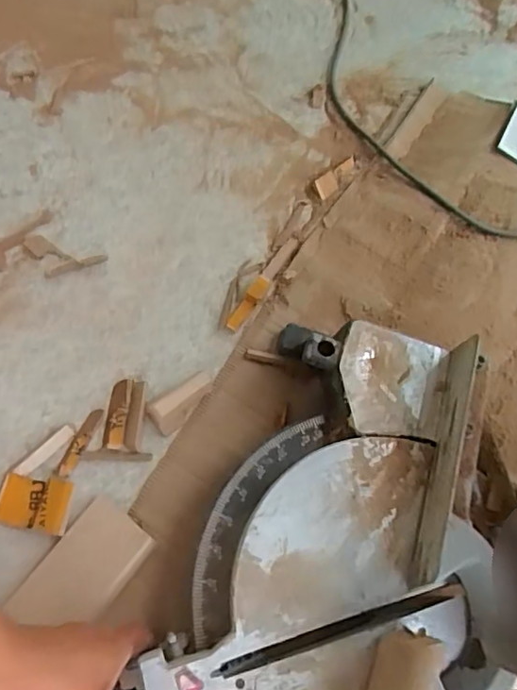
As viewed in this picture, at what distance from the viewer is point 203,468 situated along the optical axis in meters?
0.547

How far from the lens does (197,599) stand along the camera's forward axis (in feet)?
1.524

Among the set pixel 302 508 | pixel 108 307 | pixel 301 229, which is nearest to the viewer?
pixel 302 508

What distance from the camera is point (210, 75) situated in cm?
72.0

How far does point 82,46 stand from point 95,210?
0.804 ft

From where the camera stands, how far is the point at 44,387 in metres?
0.556

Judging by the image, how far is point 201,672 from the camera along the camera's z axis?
42.5 centimetres

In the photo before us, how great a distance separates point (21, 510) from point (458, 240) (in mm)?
542

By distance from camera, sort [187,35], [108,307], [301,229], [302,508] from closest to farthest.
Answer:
[302,508] → [108,307] → [301,229] → [187,35]

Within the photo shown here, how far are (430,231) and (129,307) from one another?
35.1 cm

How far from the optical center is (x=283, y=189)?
2.191ft

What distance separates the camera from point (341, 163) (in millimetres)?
679

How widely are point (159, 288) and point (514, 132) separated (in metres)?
0.452

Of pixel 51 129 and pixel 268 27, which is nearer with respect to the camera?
pixel 51 129

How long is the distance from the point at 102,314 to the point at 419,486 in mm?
343

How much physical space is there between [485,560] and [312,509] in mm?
131

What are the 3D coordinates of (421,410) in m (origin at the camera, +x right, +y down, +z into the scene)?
(0.138, 0.055, 0.516)

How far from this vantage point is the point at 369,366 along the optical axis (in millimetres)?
521

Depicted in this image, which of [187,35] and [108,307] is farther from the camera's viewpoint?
[187,35]

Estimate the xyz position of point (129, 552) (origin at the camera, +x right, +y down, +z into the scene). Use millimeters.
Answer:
(-117, 185, 506)

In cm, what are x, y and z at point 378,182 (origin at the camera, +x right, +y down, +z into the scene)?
(13.9, -19.3, 68.2)

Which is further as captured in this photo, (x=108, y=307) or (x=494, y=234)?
(x=494, y=234)

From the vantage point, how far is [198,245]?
63.9 centimetres
